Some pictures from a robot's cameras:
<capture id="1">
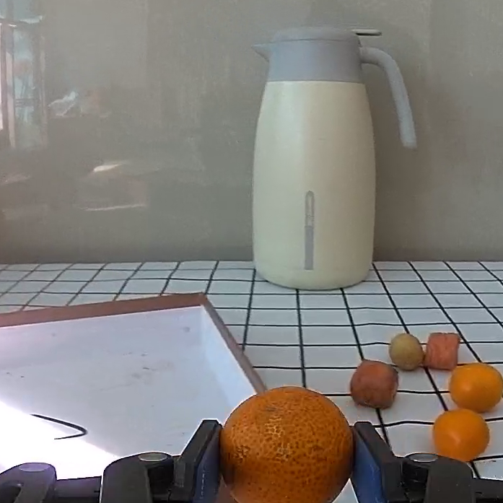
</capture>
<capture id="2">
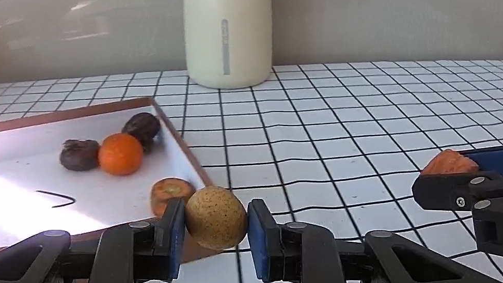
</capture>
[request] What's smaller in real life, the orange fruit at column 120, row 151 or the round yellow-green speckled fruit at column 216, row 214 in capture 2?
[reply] round yellow-green speckled fruit
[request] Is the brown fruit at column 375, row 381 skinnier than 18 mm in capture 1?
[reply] no
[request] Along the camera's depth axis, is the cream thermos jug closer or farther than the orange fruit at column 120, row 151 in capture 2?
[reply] farther
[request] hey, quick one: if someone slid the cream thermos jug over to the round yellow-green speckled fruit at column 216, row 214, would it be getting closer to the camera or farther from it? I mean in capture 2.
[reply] closer
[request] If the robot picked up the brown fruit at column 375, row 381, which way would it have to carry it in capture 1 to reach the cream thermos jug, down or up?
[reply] up
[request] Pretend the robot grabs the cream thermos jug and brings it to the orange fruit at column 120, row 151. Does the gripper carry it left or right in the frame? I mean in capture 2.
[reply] left
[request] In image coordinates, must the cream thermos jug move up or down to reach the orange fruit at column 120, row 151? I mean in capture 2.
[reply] down
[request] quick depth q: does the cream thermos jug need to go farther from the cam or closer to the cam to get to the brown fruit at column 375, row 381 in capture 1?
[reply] closer
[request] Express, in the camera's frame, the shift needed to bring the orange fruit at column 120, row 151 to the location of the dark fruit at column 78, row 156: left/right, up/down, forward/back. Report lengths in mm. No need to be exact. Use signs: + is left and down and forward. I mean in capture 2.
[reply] (46, 6, 10)
